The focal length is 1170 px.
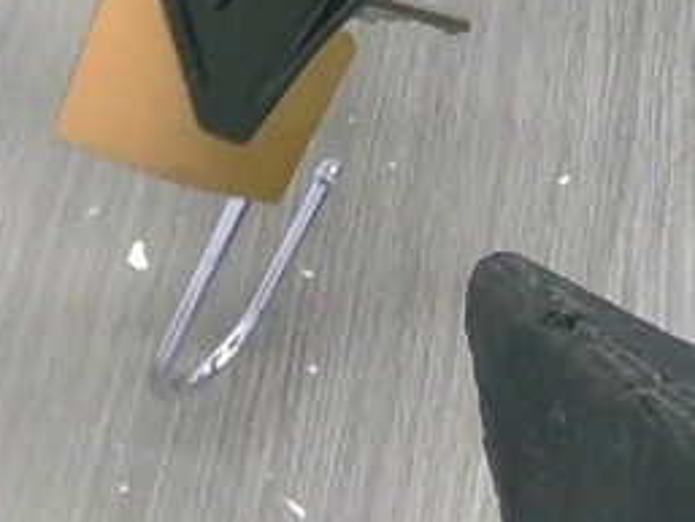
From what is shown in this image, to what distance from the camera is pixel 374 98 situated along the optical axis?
1.420 ft

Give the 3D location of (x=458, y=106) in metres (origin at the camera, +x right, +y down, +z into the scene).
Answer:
(0.038, -0.055, 0.426)

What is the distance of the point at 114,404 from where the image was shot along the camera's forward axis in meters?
0.402

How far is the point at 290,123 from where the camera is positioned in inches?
10.36

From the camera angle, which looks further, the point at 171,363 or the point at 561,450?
the point at 171,363

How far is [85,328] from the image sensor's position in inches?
16.30

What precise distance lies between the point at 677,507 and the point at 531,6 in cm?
35.8

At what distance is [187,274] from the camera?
1.366ft

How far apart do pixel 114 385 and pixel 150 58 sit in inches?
7.18

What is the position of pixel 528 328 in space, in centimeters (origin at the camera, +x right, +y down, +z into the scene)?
(1.9, 0.7, 13.2)

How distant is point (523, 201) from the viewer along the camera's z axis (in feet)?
1.345

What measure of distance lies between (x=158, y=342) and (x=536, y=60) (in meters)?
0.167

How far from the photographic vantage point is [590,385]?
0.116m

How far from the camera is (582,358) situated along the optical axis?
0.118m

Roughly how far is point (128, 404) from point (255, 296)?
0.057 metres

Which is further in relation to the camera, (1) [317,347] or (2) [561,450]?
(1) [317,347]

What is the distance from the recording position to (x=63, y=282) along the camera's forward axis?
42.2cm

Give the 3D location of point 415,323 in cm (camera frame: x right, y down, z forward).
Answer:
(2.0, 1.9, 39.8)

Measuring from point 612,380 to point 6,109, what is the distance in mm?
387

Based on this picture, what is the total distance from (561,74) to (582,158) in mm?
34
